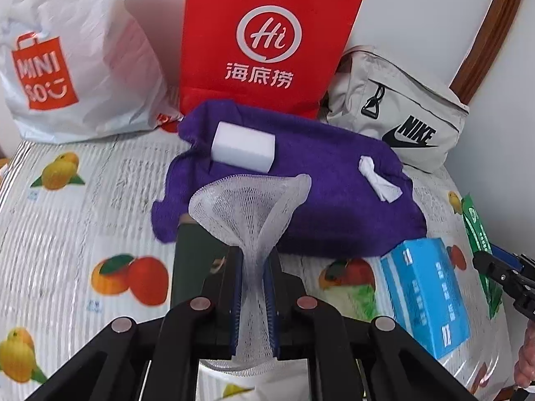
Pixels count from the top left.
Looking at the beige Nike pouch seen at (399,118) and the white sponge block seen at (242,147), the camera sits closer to the white sponge block.
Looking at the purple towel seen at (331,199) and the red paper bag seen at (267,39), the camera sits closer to the red paper bag.
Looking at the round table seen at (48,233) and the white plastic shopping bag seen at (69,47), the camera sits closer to the white plastic shopping bag.
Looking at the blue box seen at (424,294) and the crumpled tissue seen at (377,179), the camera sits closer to the blue box.
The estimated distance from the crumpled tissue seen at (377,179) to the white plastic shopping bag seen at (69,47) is 45.1 cm.
